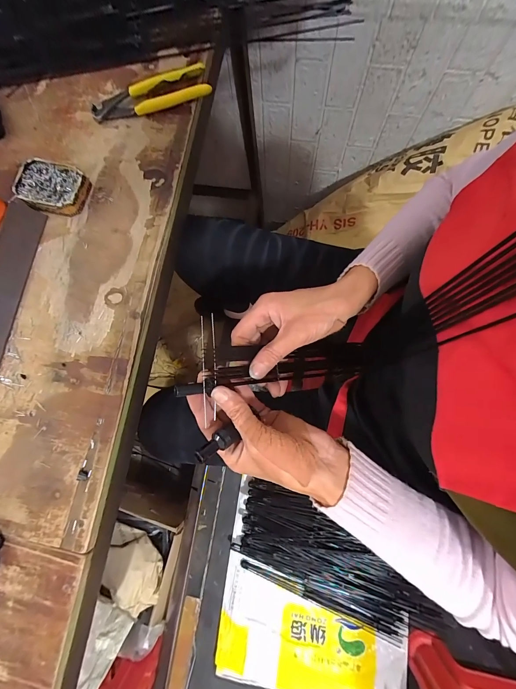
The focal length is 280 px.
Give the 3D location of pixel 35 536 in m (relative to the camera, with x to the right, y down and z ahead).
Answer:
(-0.236, 0.203, 0.302)

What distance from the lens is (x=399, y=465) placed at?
0.37m

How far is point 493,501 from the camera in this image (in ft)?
0.57

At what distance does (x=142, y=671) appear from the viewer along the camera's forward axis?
72.2cm

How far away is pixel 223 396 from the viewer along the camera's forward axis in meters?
0.25

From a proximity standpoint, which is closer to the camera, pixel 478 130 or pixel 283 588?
pixel 478 130

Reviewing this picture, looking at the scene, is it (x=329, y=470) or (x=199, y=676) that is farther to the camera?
(x=199, y=676)

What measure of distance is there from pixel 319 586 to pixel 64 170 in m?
1.18

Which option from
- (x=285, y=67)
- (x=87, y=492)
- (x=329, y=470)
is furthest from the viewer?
(x=285, y=67)

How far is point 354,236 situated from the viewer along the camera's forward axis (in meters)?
0.82

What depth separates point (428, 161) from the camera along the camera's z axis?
2.152 ft

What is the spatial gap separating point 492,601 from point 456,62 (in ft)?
2.84

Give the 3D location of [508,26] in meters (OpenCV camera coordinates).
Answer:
(0.444, -0.564, 0.505)

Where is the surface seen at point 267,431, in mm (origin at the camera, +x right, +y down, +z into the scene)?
(8, 73, 240)

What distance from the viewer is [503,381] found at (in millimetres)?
189

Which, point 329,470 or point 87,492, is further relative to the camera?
point 87,492

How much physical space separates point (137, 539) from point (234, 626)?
0.45 meters

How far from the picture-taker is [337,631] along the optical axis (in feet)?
2.86

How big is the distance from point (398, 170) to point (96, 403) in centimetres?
80.3

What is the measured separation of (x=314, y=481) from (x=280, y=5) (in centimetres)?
60.8

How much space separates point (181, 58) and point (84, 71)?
144mm

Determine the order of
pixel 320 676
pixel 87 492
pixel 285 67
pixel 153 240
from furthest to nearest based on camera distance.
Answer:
pixel 320 676
pixel 285 67
pixel 153 240
pixel 87 492

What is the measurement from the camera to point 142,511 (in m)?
0.79
